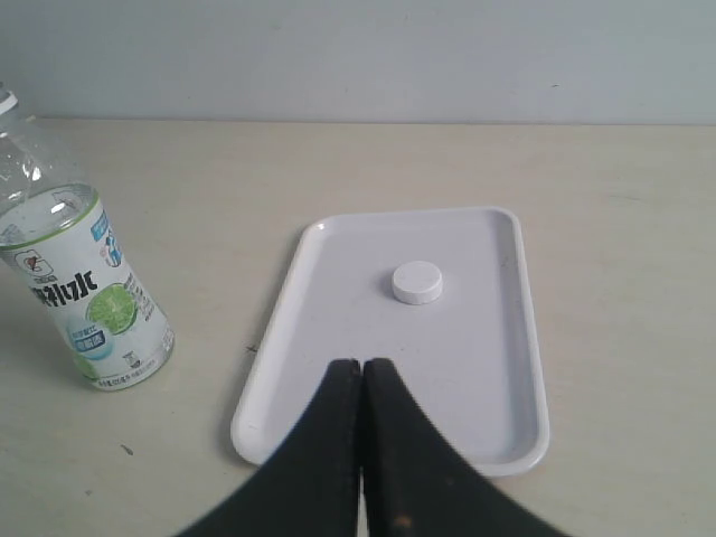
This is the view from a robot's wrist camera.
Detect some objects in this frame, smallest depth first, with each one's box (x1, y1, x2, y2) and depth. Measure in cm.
clear plastic bottle: [0, 86, 173, 390]; 32.2 cm
white plastic tray: [232, 207, 549, 477]; 38.3 cm
white round cap: [393, 261, 443, 305]; 43.4 cm

